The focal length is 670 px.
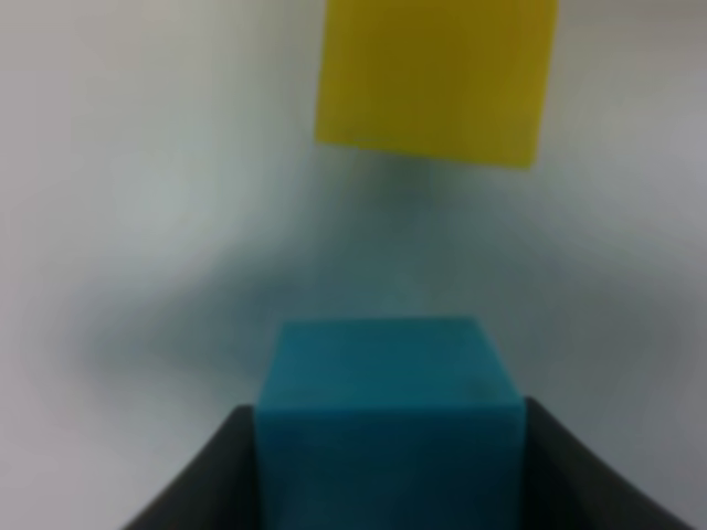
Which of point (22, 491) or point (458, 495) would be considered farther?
point (22, 491)

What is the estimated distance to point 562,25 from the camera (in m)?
0.16

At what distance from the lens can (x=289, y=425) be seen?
0.350 ft

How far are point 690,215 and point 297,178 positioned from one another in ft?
0.31

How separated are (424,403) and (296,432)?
21mm

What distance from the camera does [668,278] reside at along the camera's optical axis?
0.549 feet

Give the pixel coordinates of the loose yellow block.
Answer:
[436, 77]

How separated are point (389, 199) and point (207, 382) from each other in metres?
0.06

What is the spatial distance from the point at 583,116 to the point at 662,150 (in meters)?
0.02

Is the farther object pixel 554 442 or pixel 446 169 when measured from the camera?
pixel 446 169

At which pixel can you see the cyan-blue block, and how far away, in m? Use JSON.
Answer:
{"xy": [389, 409], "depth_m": 0.107}

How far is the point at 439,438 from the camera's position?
0.11 m

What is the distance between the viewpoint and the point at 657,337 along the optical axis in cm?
16.9

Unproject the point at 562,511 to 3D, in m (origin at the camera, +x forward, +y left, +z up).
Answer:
(0.096, -0.029, -0.035)

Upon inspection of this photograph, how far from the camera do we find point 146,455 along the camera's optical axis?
16.5 cm

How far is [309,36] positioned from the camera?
153mm

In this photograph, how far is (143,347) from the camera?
0.528 feet

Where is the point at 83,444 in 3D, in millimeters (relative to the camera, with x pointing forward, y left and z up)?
(164, 66, -43)
